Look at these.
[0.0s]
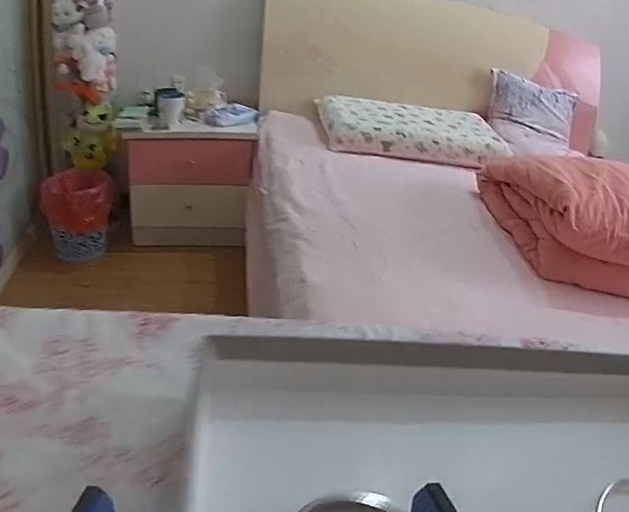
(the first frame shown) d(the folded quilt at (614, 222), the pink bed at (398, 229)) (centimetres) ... 51
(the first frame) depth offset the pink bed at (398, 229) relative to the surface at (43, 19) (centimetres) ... -48
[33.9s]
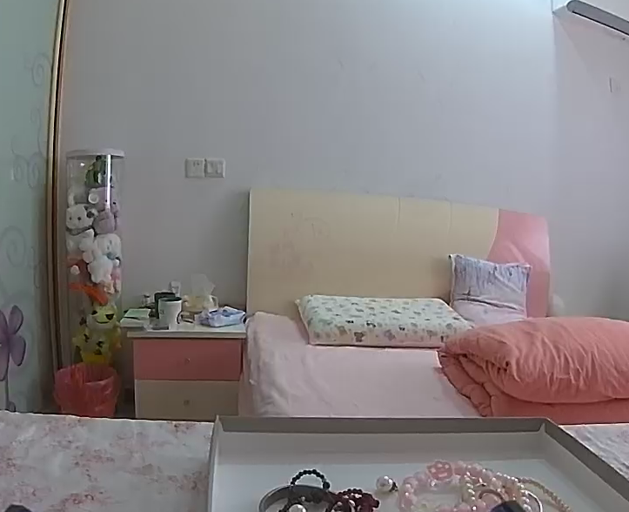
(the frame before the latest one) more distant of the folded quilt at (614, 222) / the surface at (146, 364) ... folded quilt at (614, 222)
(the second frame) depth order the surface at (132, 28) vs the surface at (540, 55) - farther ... surface at (540, 55)
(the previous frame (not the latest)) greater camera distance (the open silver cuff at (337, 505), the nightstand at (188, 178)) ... nightstand
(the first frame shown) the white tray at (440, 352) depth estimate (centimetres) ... 27
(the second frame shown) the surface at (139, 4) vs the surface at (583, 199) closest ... surface at (139, 4)
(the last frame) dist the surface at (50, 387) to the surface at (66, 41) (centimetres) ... 160
